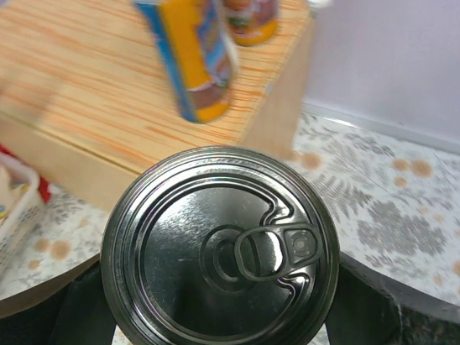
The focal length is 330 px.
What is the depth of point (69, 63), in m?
0.402
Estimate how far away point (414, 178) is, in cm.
64.0
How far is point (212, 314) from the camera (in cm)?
12.5
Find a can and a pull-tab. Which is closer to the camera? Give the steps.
Can: pixel (185, 27), depth ≈ 24.9 cm
Pull-tab: pixel (299, 238), depth ≈ 12.1 cm
Depths: 12.1 < 24.9
Closer: pull-tab
